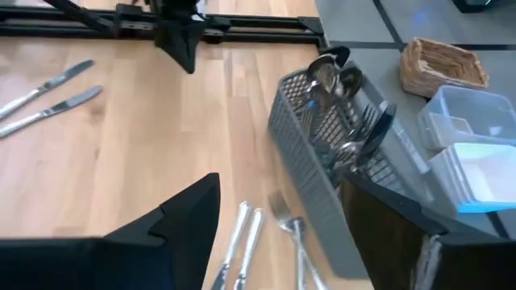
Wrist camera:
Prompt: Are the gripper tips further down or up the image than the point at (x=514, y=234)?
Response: up

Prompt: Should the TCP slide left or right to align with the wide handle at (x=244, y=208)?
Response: left

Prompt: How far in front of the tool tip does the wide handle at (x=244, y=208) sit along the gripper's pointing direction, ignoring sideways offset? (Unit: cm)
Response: 28.9 centimetres

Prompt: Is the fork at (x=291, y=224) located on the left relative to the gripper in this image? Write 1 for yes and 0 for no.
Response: 0

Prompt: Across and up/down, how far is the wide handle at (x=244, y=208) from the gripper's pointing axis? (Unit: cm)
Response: left 3.5 centimetres, down 20.8 centimetres

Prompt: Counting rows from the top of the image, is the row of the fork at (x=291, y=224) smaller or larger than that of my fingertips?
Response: larger

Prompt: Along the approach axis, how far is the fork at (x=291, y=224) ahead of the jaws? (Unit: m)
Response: 0.281 metres

